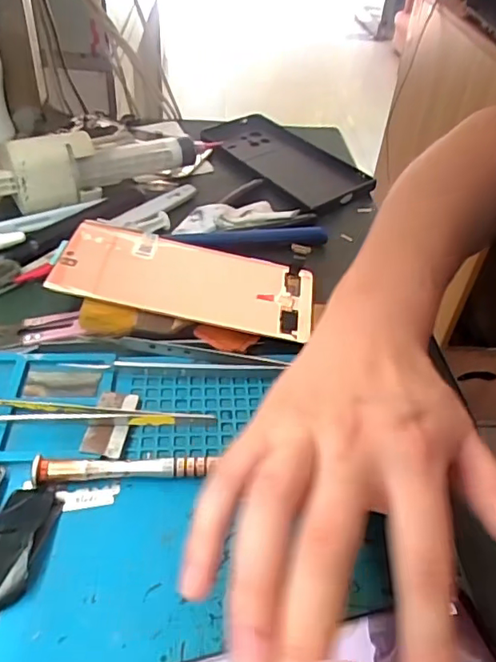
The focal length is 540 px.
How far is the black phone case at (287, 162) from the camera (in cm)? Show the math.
Edge pixels: (216, 124), (352, 199)
Real size ≈ 14.8 cm
Size in the image = √((352 − 216)² + (199 − 124)²) = 155 px
Distance = focal length × real size ÷ size in the image = 540 × 14.8 ÷ 155 = 51.6 cm
